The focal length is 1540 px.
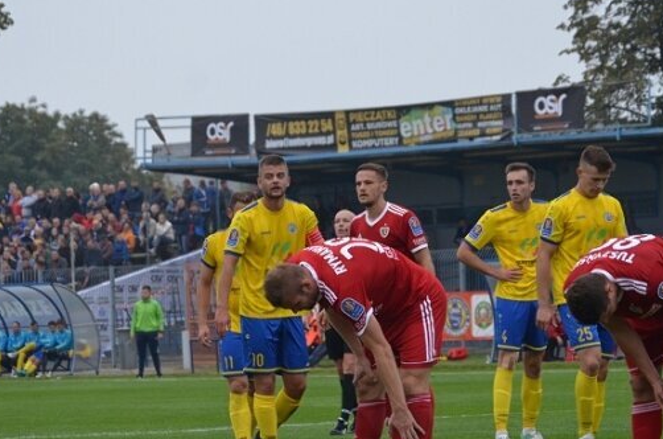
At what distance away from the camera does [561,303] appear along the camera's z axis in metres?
13.5

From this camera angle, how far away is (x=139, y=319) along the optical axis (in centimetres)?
3559

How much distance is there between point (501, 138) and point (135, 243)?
36.8ft

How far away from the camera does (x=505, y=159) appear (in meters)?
49.4

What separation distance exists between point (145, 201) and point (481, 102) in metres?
11.4

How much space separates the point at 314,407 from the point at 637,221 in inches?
1084

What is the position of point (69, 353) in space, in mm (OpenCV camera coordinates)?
(-6705, 3429, 39322)

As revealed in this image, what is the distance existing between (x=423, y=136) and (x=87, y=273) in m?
12.1

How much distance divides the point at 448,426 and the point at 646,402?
7.85 meters

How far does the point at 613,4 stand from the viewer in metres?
56.1

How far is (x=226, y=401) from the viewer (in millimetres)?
23929

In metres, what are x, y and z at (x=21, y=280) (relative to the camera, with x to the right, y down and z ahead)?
(-8.52, 1.69, 42.31)

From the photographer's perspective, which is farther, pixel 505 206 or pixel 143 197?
pixel 143 197

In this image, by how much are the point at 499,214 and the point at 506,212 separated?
72mm

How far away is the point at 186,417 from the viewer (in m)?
20.3

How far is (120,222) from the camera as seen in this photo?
45.4 metres

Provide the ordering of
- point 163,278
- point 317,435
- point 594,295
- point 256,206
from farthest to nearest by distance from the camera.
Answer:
1. point 163,278
2. point 317,435
3. point 256,206
4. point 594,295

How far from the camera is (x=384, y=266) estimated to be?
31.8ft

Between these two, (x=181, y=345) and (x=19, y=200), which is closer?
(x=181, y=345)

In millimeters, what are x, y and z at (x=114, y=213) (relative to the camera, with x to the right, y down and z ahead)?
(-6681, -182, 47343)

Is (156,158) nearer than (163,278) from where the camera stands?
No

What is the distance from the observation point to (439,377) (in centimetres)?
2988

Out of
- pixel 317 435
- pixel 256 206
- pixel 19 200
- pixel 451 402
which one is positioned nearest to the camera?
pixel 256 206
